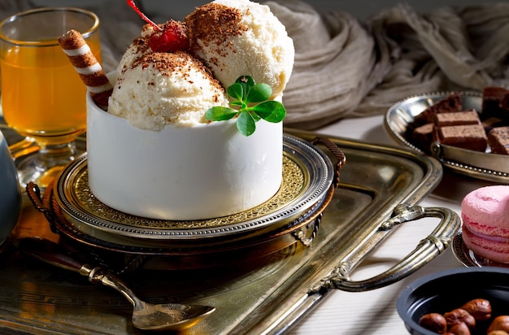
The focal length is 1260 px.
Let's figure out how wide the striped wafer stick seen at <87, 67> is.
11 millimetres.
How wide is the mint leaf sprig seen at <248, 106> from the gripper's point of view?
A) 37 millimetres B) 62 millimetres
A
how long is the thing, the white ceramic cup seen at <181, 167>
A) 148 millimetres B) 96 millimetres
B
